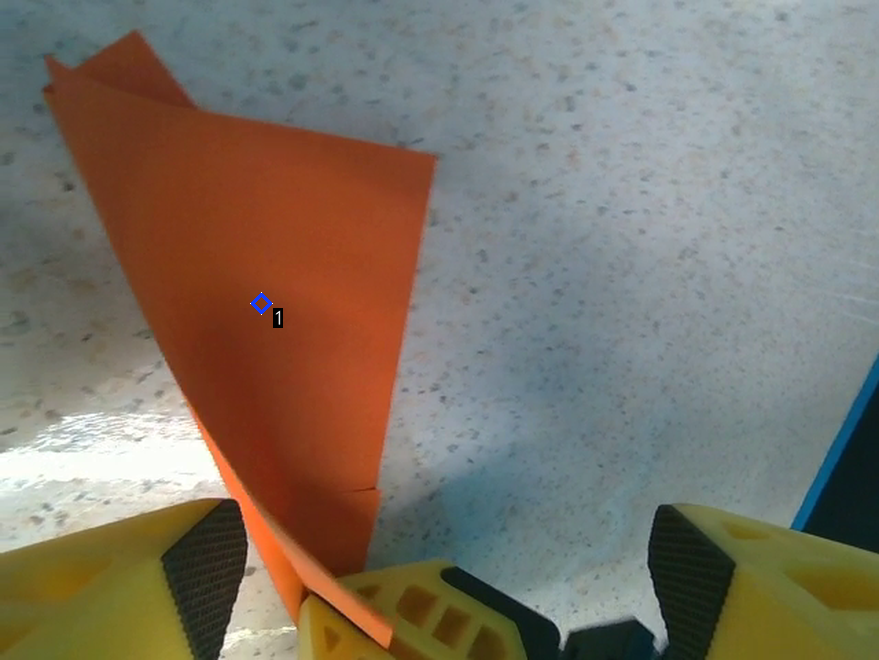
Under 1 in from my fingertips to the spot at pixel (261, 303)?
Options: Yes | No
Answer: No
